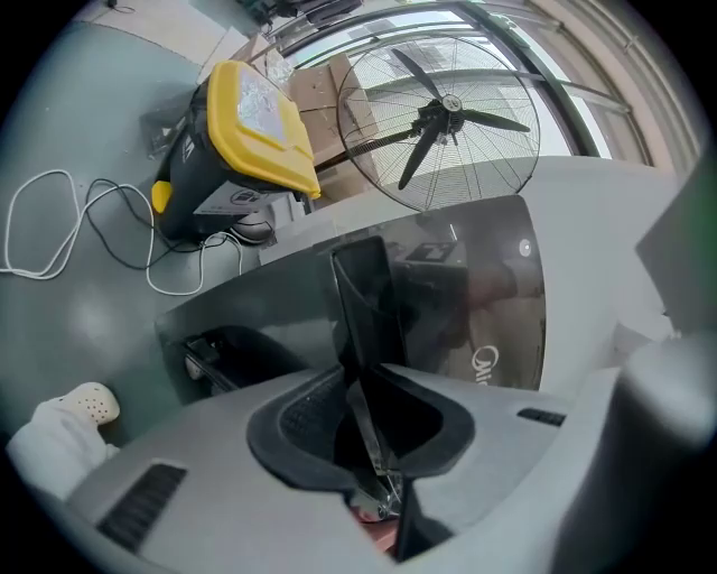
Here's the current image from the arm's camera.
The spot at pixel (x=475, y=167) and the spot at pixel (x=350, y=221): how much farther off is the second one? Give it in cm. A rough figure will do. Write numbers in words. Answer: Twenty-nine centimetres.
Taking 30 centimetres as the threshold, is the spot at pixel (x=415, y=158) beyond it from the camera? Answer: Yep.
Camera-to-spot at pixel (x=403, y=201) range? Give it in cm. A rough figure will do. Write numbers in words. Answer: Fifty-seven centimetres.
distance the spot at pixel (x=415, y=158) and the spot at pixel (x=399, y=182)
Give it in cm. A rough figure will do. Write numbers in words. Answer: Ten centimetres.
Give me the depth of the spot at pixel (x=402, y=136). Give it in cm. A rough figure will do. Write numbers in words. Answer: Fifty-three centimetres.
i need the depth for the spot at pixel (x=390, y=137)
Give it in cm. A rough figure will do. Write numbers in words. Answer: Fifty-four centimetres.
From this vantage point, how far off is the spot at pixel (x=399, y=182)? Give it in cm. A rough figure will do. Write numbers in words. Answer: Fifty-four centimetres.
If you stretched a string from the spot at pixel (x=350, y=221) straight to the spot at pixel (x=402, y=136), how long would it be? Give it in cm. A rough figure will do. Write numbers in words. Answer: Forty-five centimetres.
